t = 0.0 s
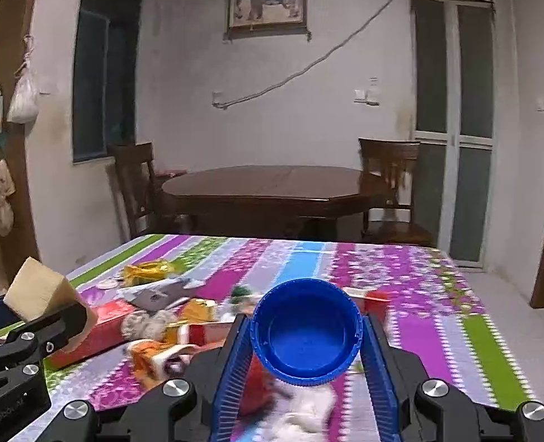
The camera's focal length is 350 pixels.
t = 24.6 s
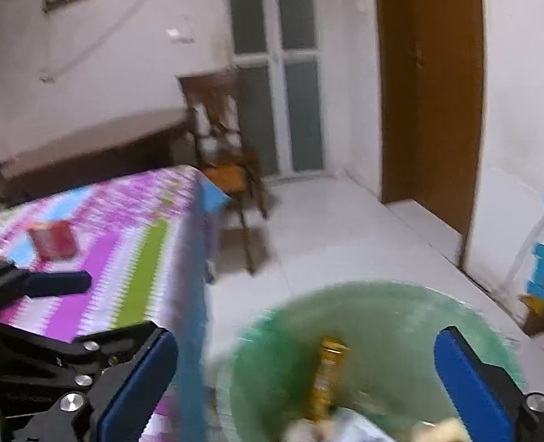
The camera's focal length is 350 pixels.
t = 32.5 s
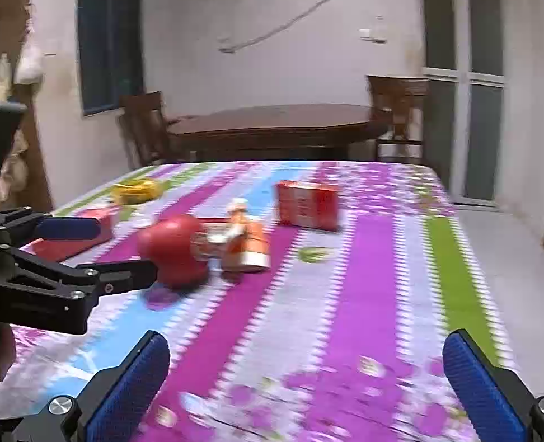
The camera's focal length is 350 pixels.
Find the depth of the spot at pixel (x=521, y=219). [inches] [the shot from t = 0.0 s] 77.2
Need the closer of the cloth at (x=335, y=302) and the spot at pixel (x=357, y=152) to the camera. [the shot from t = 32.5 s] cloth at (x=335, y=302)
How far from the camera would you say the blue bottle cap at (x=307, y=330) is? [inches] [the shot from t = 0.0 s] 4.7
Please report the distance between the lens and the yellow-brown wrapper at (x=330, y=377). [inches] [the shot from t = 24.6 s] 12.8
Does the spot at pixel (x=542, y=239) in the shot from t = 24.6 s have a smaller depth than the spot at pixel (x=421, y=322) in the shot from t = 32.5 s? no
